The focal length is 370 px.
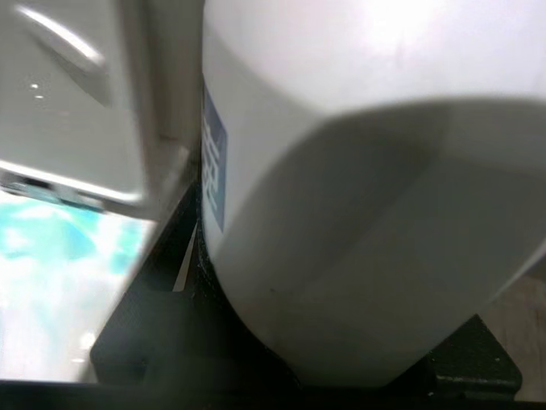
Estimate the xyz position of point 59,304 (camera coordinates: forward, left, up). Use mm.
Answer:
(310, 188, -87)

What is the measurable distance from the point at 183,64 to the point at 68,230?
0.19 m

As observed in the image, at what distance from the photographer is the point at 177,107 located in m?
0.31

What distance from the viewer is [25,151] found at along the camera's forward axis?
29.3 cm

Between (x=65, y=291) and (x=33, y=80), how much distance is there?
182 millimetres

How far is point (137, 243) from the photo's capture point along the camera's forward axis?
34.7cm

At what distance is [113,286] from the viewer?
1.076ft

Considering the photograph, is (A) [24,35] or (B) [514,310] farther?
(B) [514,310]

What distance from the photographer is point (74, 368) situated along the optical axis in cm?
29.4

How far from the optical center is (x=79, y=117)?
0.845 feet

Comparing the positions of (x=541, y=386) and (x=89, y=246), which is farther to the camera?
(x=541, y=386)

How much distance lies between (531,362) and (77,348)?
931 mm

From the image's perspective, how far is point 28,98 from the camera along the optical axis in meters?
0.25

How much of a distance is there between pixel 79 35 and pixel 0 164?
17.6 cm

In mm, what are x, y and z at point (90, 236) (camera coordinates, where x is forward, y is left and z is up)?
(340, 175, -30)

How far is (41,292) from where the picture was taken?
310mm

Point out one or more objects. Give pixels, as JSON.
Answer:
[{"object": "bottle", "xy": [371, 199]}]

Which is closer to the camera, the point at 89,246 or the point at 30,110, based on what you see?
the point at 30,110
